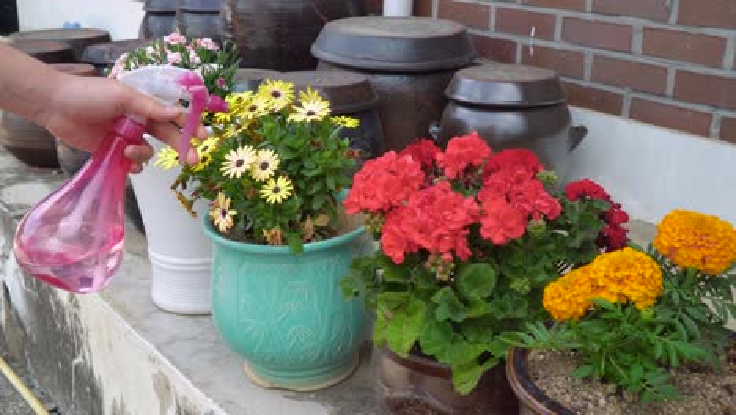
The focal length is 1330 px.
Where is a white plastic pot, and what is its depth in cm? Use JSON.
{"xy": [173, 242], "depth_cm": 170.0}
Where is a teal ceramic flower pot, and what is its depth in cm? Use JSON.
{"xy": [288, 310], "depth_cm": 147.1}
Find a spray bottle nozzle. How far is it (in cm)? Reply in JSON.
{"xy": [175, 93], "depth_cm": 140.6}
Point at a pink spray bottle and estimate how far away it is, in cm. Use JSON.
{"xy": [98, 192], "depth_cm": 145.5}
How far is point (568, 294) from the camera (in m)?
1.258
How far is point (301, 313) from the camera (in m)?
1.477
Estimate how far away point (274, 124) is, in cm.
147.1
